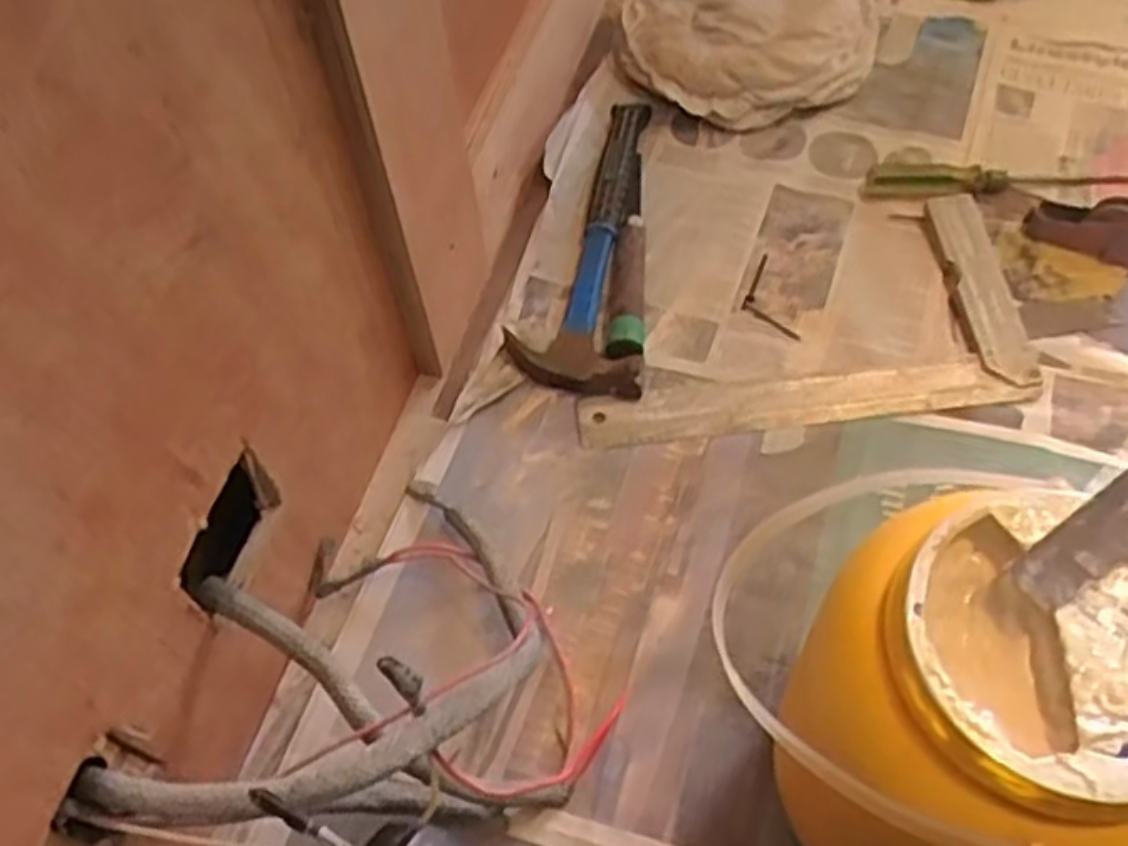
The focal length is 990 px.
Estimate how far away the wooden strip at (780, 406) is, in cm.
66.5
